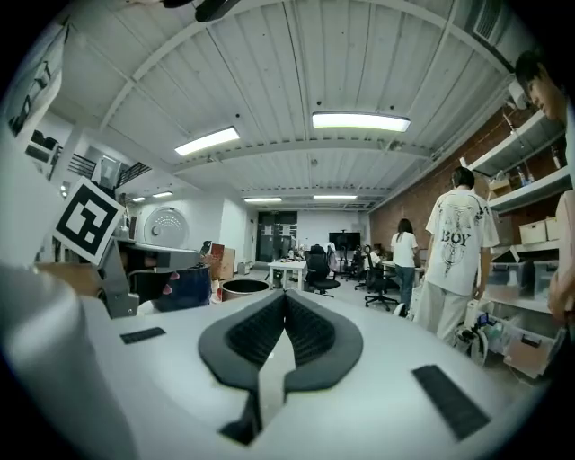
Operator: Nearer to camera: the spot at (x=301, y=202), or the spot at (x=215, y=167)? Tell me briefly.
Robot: Closer: the spot at (x=215, y=167)
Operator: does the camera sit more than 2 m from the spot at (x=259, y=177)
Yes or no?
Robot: yes
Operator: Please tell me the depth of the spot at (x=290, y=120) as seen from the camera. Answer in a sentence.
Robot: That's 1.73 m.
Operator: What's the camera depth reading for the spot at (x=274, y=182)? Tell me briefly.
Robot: 3.81 m from the camera.
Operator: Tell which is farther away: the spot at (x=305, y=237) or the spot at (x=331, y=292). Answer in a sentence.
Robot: The spot at (x=305, y=237) is further away.
